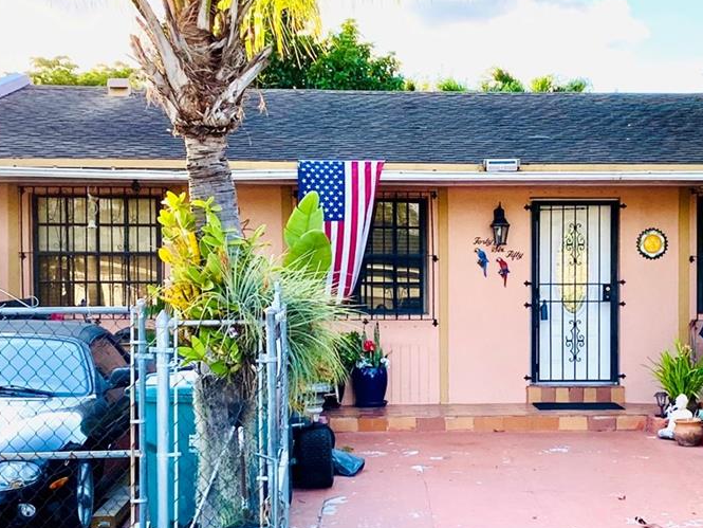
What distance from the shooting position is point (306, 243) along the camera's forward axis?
25.8 ft

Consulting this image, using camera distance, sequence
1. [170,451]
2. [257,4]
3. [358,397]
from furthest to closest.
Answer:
[358,397], [257,4], [170,451]

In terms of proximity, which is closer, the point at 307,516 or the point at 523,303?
the point at 307,516

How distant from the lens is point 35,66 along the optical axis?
3367cm

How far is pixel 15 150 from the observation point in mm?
12122

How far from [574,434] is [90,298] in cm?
587

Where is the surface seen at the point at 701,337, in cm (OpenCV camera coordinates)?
(421, 87, 1221)

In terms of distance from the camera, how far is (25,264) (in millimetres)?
12549

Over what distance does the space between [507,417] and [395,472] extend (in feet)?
9.13

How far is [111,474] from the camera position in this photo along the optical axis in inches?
315

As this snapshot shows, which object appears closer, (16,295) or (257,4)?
(257,4)

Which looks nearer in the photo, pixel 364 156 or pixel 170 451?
pixel 170 451

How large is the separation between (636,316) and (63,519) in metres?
7.96

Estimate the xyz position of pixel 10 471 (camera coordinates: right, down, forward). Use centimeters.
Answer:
(-194, 119, 614)

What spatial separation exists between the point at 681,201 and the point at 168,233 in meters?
8.06

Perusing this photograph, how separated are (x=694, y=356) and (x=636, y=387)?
0.79 meters

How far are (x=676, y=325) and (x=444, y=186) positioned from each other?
3287 mm

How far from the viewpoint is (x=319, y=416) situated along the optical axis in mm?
10338

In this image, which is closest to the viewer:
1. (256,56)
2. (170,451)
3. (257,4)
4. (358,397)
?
(170,451)

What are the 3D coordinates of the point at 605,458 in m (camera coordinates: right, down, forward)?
(2.47, 1.89, 9.89)

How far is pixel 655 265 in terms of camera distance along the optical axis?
1246cm

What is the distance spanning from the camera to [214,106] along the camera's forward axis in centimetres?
702

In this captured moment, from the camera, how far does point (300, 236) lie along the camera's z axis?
8174 millimetres
